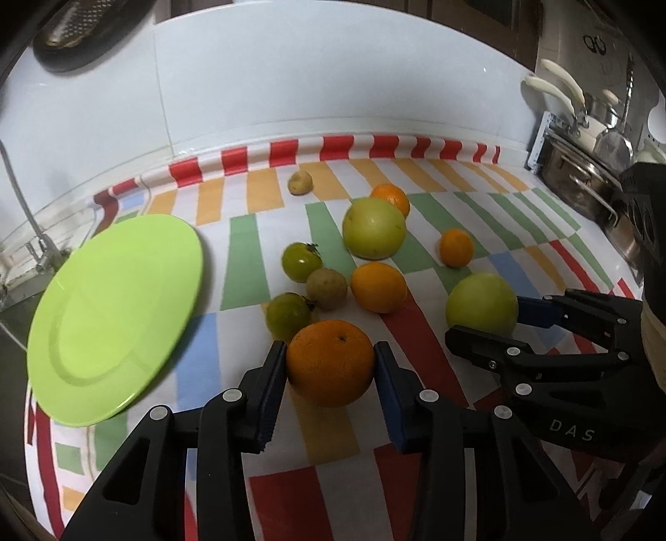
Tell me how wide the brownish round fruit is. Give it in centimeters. About 2.7 centimeters
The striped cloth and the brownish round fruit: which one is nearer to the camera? The striped cloth
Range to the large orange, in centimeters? About 9.9 centimeters
